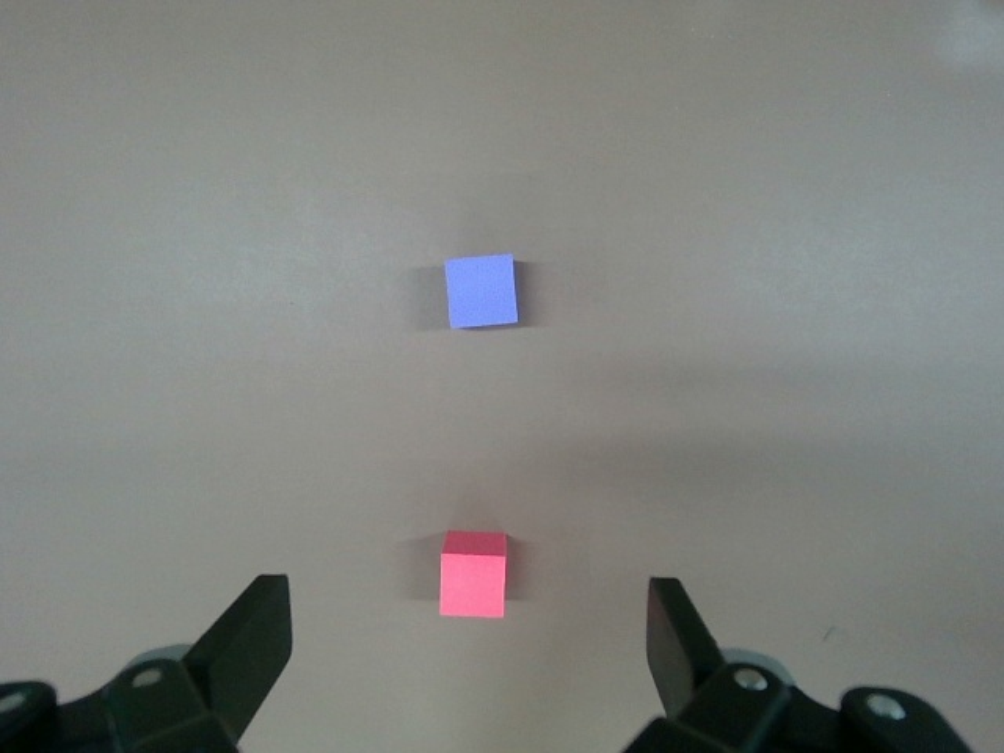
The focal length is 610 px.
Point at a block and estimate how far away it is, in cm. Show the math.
Location: (472, 560)
Edges: (471, 615), (474, 532)
Apparent size = √((474 − 471)² + (615 − 532)²) = 83 px
Actual size ≈ 7.8 cm
Distance from the camera = focal length × actual size ÷ apparent size = 610 × 7.8 ÷ 83 = 57.3 cm
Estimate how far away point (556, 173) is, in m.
0.581
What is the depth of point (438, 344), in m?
0.600
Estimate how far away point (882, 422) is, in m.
0.614
